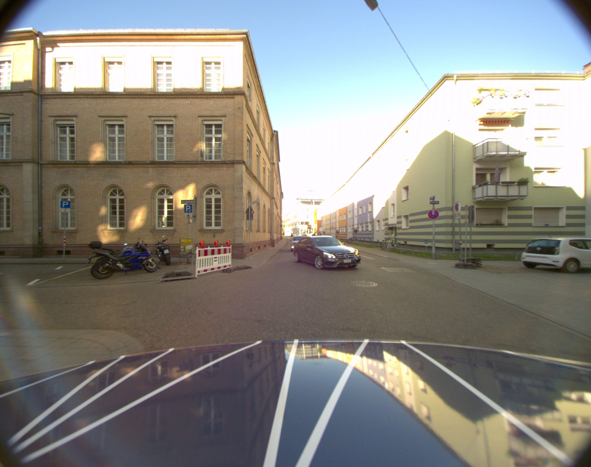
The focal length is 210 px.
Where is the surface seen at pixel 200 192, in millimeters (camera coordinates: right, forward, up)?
(-5863, 12633, 2621)

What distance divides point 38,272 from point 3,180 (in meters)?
8.40

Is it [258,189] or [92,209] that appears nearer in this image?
[92,209]

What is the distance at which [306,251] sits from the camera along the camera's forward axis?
10.0 metres

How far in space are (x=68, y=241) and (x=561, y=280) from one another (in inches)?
955

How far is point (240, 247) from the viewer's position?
12537 mm

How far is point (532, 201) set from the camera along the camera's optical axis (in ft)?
46.4

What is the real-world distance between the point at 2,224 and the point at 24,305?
1446 centimetres

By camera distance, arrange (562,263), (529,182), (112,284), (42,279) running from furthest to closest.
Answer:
(529,182), (562,263), (42,279), (112,284)

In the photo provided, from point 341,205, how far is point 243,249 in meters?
39.8

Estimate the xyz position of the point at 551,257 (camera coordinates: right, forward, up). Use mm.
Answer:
(10767, 8756, -928)

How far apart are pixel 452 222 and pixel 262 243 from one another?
14.6 m

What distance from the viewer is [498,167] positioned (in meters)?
12.9

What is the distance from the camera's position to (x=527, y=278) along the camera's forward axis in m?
8.00

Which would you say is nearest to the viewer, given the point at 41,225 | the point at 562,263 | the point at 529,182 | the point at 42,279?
the point at 42,279

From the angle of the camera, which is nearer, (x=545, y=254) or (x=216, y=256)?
(x=216, y=256)

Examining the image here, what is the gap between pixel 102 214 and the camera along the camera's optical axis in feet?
41.7

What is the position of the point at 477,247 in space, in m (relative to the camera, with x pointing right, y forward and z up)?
(12.37, 14.20, -0.78)

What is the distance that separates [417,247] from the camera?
17.9 meters

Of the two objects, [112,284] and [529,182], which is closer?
[112,284]

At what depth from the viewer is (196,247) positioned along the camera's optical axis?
12665 mm

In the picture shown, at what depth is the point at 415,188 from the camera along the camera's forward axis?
59.3 ft

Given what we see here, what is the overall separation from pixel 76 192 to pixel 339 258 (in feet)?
53.0
